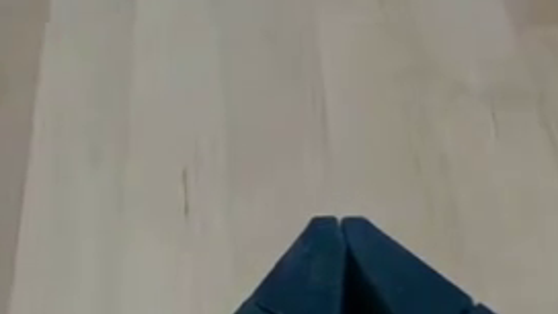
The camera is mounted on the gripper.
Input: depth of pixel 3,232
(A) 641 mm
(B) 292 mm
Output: B
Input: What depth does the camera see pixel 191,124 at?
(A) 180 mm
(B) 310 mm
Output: B
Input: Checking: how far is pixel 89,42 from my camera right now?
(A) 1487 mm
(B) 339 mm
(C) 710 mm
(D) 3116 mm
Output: B
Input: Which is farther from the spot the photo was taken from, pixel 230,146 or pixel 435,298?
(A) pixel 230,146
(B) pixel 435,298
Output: A
